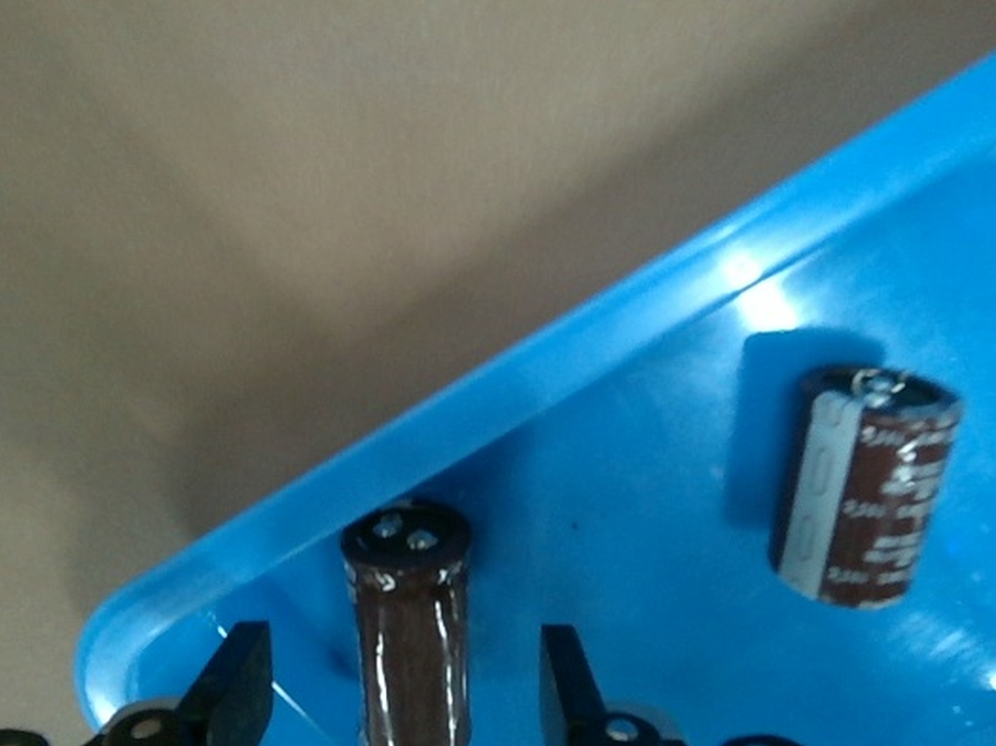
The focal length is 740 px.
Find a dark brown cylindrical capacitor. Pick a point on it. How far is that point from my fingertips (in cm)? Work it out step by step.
Where the fingertips would meet: at (403, 685), depth ≈ 16.4 cm
Dark brown cylindrical capacitor: at (408, 551), depth ≈ 15.9 cm
Forward = object depth - fingertip depth = 15.9 - 16.4 = -0.5 cm
Right of the fingertips ≈ 0.1 cm
Down from the fingertips ≈ -3.1 cm
Total distance = sqrt(forward^2 + right^2 + down^2) = sqrt((-0.5)^2 + 0.1^2 + (-3.1)^2) = 3.1 cm
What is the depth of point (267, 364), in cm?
16.7
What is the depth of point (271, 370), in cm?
16.8
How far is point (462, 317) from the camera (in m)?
0.163
